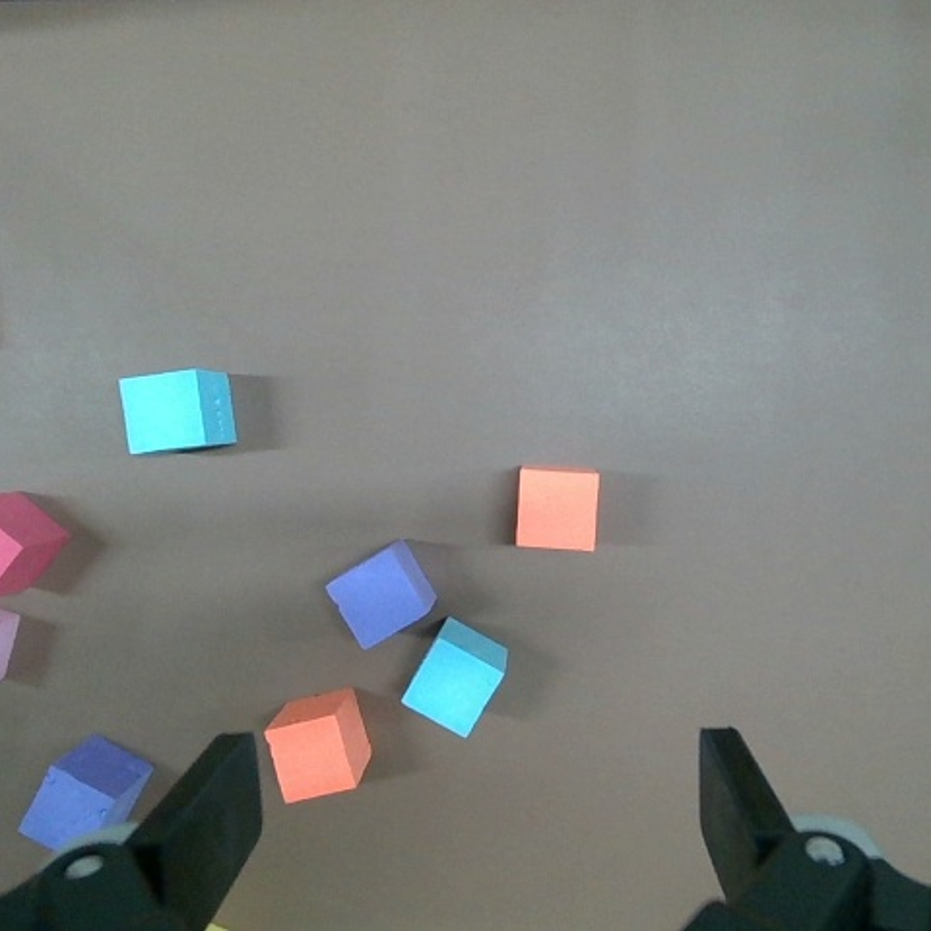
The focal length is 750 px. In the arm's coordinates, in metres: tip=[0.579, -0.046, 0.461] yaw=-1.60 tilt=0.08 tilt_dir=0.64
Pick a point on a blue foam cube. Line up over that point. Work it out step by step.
Blue foam cube: at (458, 677)
Where the gripper would land: (538, 519)
Error right in the image ≈ -0.062 m
Error up in the image ≈ -0.124 m
Image right, in the arm's axes = (cos(yaw), sin(yaw)) = (cos(-1.60), sin(-1.60)) = (-0.029, -1.000)
Image up, in the arm's axes = (-sin(yaw), cos(yaw)) = (1.000, -0.029)
Move = error right · image right + error up · image up = -0.062 · (-0.029, -1.000) + (-0.124) · (1.000, -0.029) = (-0.122, 0.066) m
Target = tip + move = (0.579, -0.046) + (-0.122, 0.066) = (0.457, 0.020) m
Length of the move = √((-0.122)² + 0.066²) = 0.139 m
Lined up before the move (within 0.02 m)? 0.139 ≥ 0.02, so no
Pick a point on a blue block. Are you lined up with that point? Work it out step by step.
Blue block: at (385, 592)
Where the gripper would land: (538, 519)
Error right in the image ≈ -0.117 m
Error up in the image ≈ -0.056 m
Image right, in the arm's axes = (cos(yaw), sin(yaw)) = (cos(-1.60), sin(-1.60)) = (-0.029, -1.000)
Image up, in the arm's axes = (-sin(yaw), cos(yaw)) = (1.000, -0.029)
Move = error right · image right + error up · image up = -0.117 · (-0.029, -1.000) + (-0.056) · (1.000, -0.029) = (-0.053, 0.119) m
Target = tip + move = (0.579, -0.046) + (-0.053, 0.119) = (0.526, 0.073) m
Length of the move = √((-0.053)² + 0.119²) = 0.130 m
Lined up (within 0.02 m)? 0.130 ≥ 0.02, so no
